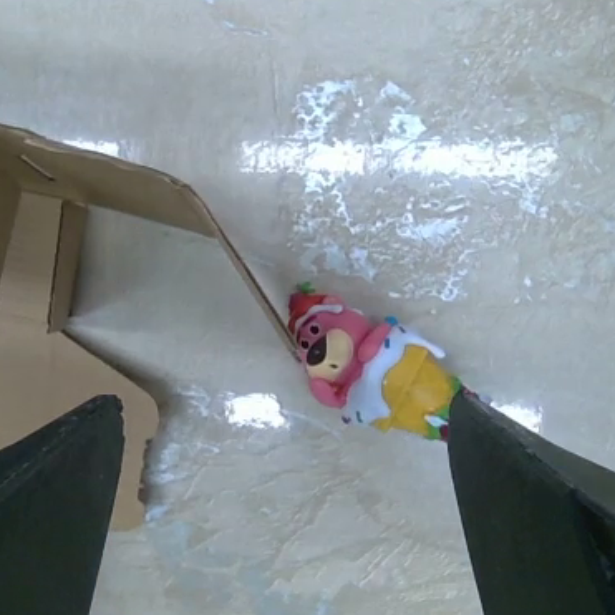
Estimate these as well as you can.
Would the tool's pointing direction hit within 2.4 centimeters of the small colourful toy? (Y/N)
N
I want to know how far the small colourful toy is from the camera. Report lengths in cm. Leave out the unit.
21.8
